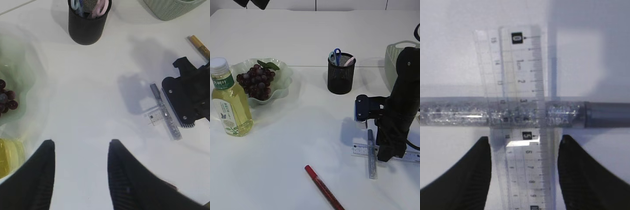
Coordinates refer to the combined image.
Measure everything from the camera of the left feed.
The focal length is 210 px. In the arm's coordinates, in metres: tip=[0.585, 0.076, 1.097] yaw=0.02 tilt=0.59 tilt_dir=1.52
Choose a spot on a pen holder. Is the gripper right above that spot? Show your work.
Pen holder: pixel (89, 22)
Where the gripper would land: (71, 147)
Error right in the image ≈ 0.028 m
Error up in the image ≈ 0.233 m
Image right, in the arm's axes = (cos(yaw), sin(yaw)) = (cos(0.02), sin(0.02)) = (1.000, 0.020)
Image up, in the arm's axes = (-sin(yaw), cos(yaw)) = (-0.020, 1.000)
Move = error right * image right + error up * image up = 0.028 * (1.000, 0.020) + 0.233 * (-0.020, 1.000) = (0.023, 0.234) m
New position = tip + move = (0.585, 0.076) + (0.023, 0.234) = (0.608, 0.310) m
Distance to move = sqrt(0.023^2 + 0.234^2) = 0.235 m
Lined up (within 0.02 m)? 0.235 >= 0.02, so no
